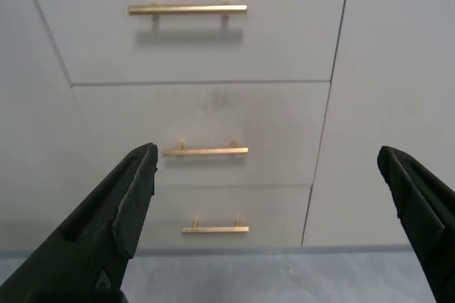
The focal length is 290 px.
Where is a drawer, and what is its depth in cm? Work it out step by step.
Location: (272, 44)
Edge pixels: (56, 42), (336, 42)
Span in pixels = 336 - 56 = 280 px
Real span ≈ 39.5 cm
Depth = focal length × real span / span in pixels = 290 × 39.5 / 280 = 40.9 cm
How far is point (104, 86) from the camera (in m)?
0.450
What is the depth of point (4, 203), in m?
0.643
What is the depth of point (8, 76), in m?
0.435
